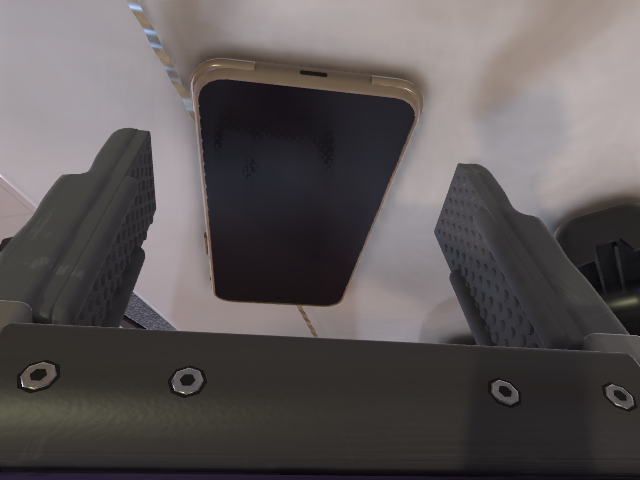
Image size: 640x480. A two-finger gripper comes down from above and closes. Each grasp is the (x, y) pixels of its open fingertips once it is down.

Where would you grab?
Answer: [[194, 207], [381, 222]]

